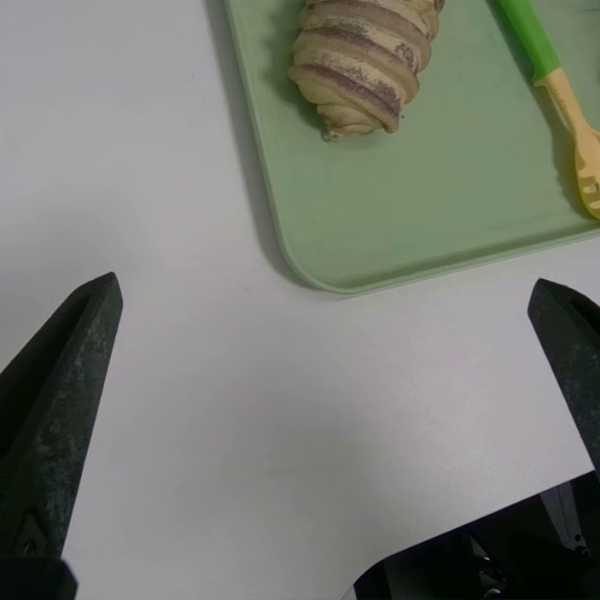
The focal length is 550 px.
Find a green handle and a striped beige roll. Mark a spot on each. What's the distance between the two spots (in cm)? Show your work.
Green handle: pixel (538, 35), depth ≈ 31.1 cm
Striped beige roll: pixel (363, 49), depth ≈ 24.6 cm
Gap across the image ≈ 11.7 cm
Depth gap = 31.1 - 24.6 = 6.5 cm
Straight-line distance = √(gap across the image² + depth gap²) = √(11.7² + 6.5²) = 13.4 cm
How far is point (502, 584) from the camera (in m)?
0.434
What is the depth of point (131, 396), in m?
0.251
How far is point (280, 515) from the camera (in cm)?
27.1
